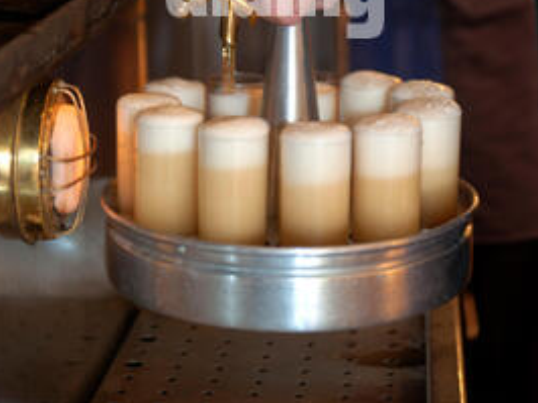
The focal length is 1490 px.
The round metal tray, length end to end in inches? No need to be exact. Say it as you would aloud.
eleven inches
